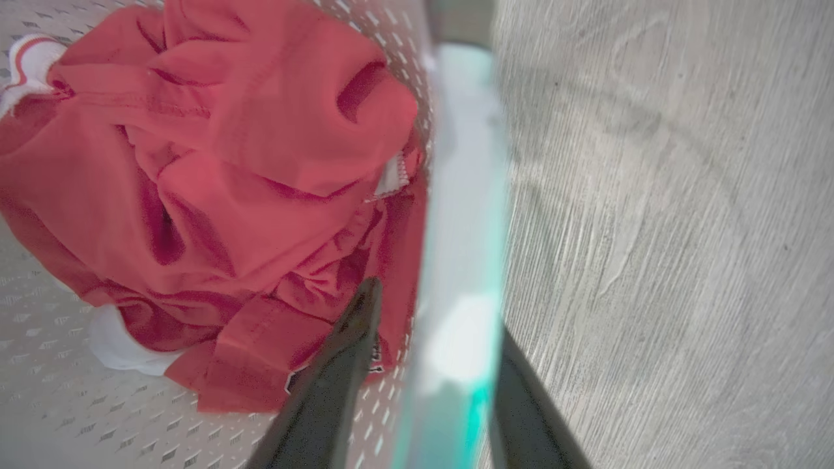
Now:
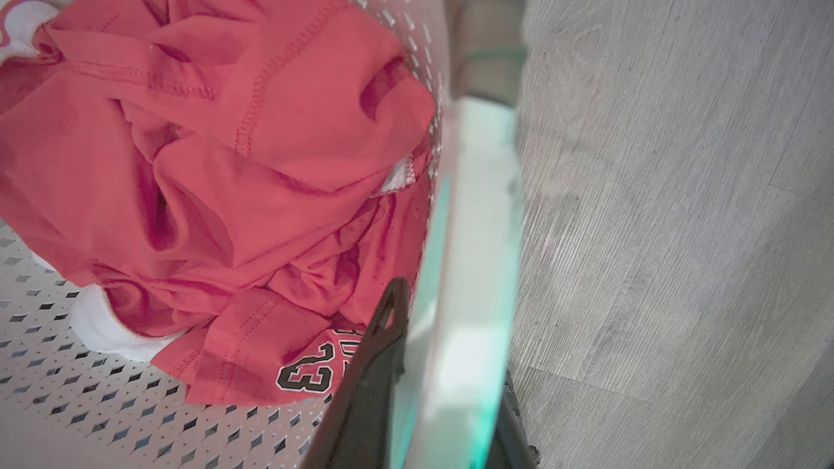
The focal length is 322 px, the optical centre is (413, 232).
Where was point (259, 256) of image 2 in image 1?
moved
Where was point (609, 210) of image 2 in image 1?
[712, 359]
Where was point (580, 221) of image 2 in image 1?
[657, 382]
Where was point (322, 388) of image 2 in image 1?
out of view
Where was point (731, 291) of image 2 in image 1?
out of view
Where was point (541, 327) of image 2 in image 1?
out of view
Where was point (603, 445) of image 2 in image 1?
out of view
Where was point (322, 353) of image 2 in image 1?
out of view
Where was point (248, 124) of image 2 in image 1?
moved
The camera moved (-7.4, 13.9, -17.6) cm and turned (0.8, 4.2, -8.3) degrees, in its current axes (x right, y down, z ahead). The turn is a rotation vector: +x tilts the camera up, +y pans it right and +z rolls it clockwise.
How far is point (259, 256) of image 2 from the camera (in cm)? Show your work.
In image 1: it moved, so can't triangulate
Estimated depth ~ 18.1 cm
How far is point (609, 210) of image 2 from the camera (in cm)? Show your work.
In image 1: (712, 359)
Lens distortion: too large to triangulate
Estimated depth ~ 38.6 cm
